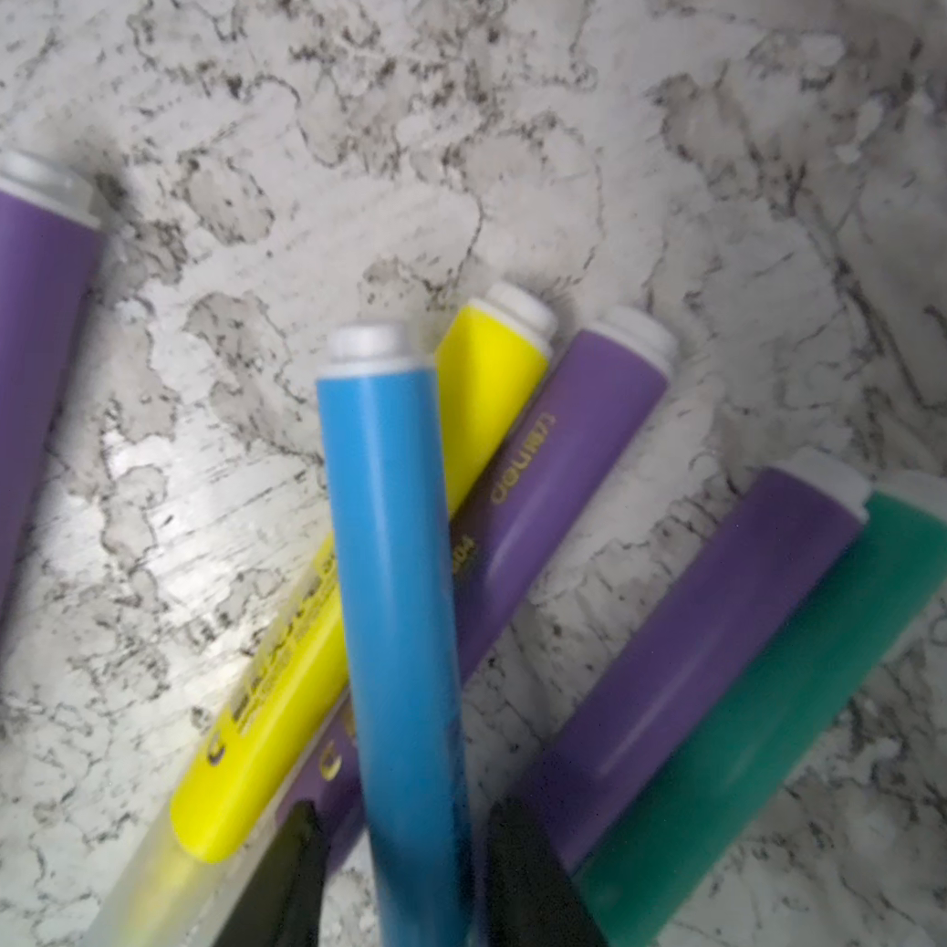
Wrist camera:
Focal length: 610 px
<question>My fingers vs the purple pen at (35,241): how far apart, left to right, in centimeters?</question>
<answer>5.3 left</answer>
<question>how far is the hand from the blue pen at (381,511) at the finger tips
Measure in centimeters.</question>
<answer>5.4</answer>
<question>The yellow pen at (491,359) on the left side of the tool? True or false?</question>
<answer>false</answer>
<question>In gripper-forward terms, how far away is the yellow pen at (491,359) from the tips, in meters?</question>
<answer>0.022</answer>
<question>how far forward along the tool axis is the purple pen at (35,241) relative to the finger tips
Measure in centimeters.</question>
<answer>2.7</answer>
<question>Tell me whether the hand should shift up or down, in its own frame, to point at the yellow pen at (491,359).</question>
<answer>up</answer>
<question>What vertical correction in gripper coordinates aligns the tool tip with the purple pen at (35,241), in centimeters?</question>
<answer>7.9 up</answer>
